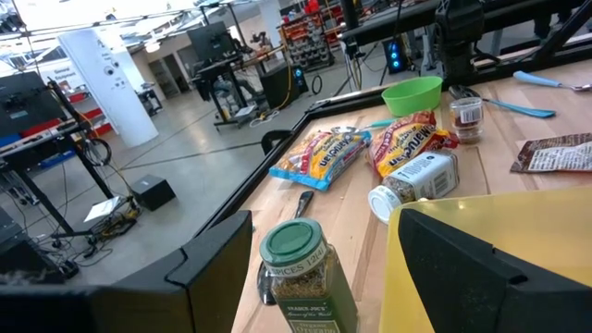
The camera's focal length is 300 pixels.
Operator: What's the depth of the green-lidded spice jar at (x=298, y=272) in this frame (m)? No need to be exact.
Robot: ~0.2 m.
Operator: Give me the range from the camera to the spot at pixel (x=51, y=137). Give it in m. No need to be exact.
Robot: ~2.7 m.
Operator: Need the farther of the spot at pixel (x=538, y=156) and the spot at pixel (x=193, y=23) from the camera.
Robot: The spot at pixel (x=193, y=23).
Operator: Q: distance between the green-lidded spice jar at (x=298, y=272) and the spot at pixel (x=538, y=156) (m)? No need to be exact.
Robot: ~0.3 m.
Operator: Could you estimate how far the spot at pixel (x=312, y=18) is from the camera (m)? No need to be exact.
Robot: ~4.9 m.
